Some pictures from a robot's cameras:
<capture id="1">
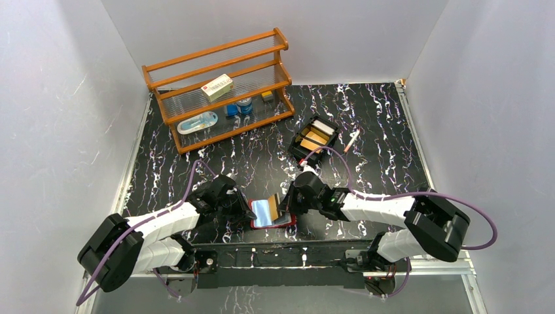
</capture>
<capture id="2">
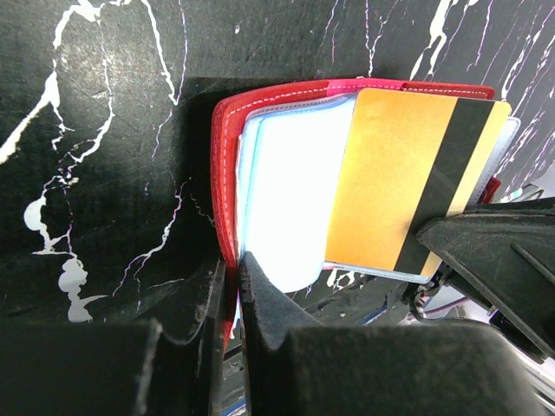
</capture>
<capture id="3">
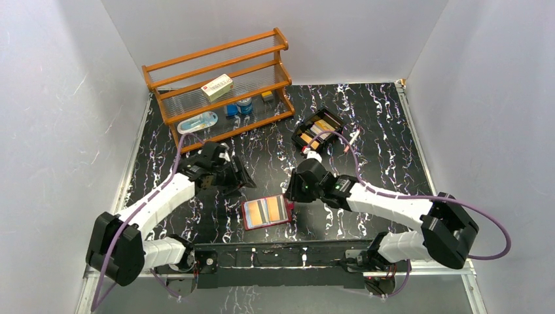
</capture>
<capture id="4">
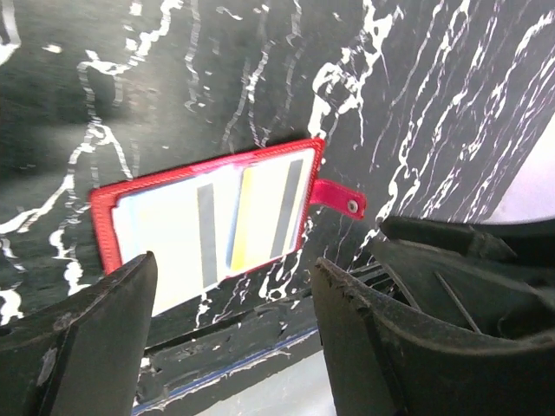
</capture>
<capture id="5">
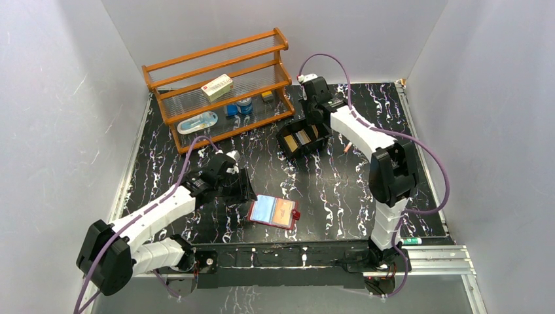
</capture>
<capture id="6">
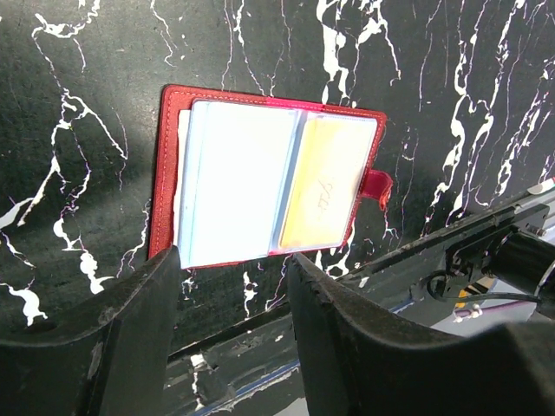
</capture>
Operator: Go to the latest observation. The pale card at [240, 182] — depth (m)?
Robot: 0.219 m
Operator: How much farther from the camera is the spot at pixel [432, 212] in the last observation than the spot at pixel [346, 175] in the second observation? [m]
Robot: 0.209 m
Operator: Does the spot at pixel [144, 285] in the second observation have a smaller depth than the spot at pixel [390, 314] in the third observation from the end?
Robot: No
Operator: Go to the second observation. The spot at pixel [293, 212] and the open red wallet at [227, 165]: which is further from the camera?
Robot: The spot at pixel [293, 212]
